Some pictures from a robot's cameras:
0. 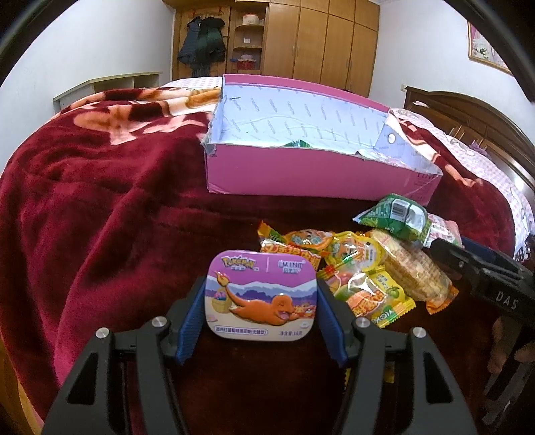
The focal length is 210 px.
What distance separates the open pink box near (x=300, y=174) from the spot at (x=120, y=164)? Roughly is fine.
approximately 176 millimetres

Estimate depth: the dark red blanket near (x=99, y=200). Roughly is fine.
approximately 135 millimetres

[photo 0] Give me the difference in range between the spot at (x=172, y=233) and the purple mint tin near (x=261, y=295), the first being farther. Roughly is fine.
approximately 42 millimetres

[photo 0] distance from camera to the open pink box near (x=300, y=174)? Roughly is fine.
approximately 163 millimetres

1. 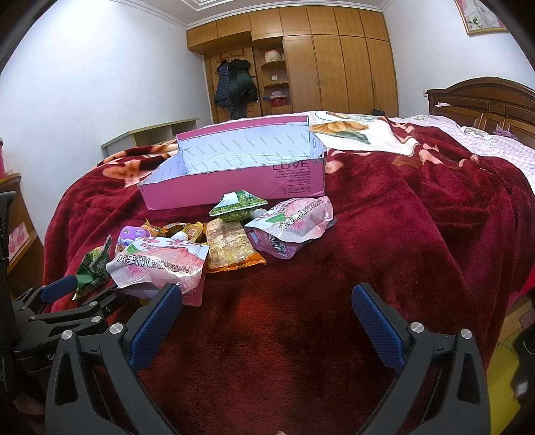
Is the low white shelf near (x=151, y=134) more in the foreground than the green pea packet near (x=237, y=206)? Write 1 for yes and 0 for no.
0

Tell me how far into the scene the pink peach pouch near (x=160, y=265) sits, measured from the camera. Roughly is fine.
approximately 119 millimetres

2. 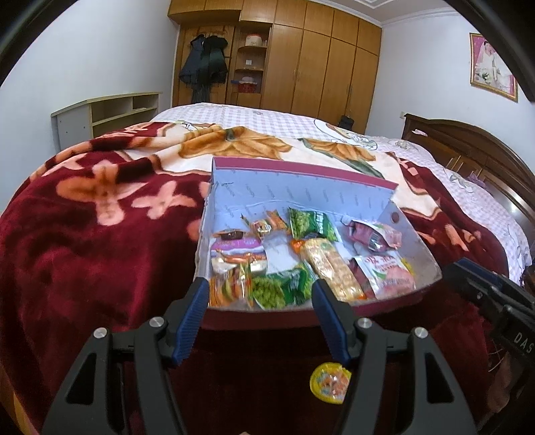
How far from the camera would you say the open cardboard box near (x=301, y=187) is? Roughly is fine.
approximately 265 millimetres

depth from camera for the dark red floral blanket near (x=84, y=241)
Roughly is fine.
approximately 180 millimetres

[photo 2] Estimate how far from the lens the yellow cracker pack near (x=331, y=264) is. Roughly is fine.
approximately 209 millimetres

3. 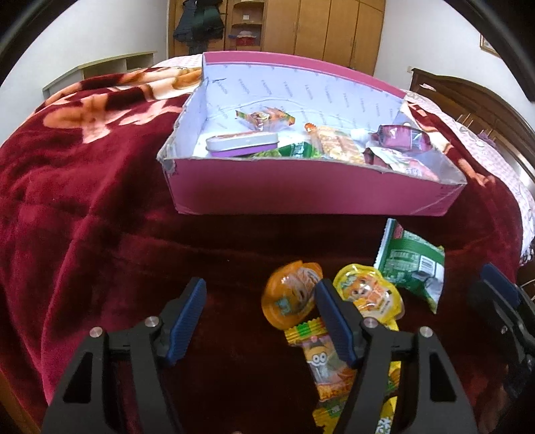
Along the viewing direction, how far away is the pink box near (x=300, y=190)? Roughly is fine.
approximately 121 millimetres

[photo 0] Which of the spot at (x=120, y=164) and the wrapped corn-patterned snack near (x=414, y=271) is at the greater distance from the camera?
the spot at (x=120, y=164)

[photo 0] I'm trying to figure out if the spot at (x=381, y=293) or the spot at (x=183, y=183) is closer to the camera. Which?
the spot at (x=381, y=293)

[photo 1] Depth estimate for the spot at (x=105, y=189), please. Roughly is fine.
approximately 363 millimetres

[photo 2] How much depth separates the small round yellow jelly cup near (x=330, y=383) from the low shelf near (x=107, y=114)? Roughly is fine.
approximately 872 millimetres

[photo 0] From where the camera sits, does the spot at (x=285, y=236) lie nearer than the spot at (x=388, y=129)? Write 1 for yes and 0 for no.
1

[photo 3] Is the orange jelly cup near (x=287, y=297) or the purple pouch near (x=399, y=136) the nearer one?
the orange jelly cup

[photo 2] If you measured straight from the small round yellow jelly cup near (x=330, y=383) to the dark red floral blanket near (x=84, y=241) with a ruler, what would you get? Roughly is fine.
approximately 301 millimetres

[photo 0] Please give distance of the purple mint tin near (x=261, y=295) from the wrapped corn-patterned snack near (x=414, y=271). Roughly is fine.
approximately 118 millimetres

